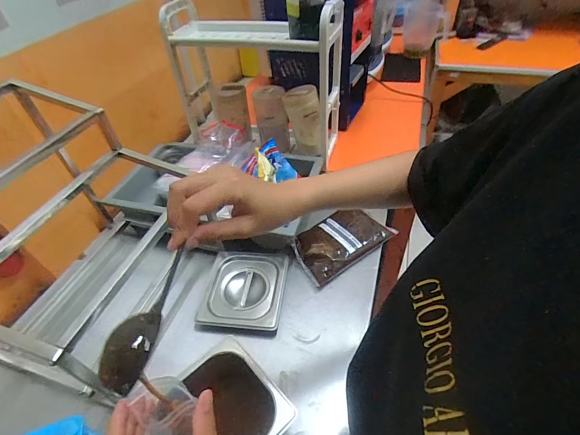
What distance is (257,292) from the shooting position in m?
0.686

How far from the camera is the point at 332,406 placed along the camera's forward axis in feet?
1.770

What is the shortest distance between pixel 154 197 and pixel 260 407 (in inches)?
19.75

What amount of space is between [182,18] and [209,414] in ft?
3.071

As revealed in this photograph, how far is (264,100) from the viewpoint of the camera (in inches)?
34.84

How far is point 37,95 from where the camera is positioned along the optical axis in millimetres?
558

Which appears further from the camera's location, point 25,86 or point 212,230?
point 25,86

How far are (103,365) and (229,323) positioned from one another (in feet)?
0.757

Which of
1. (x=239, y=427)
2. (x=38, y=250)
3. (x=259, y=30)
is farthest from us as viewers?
(x=38, y=250)

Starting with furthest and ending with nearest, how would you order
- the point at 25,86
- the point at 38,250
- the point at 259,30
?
the point at 38,250 → the point at 259,30 → the point at 25,86

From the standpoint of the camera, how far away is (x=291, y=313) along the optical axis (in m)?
0.651

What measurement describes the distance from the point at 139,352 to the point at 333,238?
45.5 centimetres

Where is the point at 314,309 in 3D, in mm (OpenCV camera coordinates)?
(49, 187, 666)

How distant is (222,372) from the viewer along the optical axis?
0.516 meters

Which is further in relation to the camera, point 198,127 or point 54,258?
point 54,258

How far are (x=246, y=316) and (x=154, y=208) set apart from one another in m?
0.339

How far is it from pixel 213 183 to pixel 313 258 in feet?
1.514

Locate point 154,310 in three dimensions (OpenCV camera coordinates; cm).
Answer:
(-26.8, 18.3, 64.3)

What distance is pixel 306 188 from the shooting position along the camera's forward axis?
1.144 feet

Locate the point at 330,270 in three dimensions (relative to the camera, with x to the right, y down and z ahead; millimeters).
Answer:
(88, 115, 713)

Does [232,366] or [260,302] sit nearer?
[232,366]

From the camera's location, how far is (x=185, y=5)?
0.820 m

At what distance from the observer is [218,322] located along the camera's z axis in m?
0.631
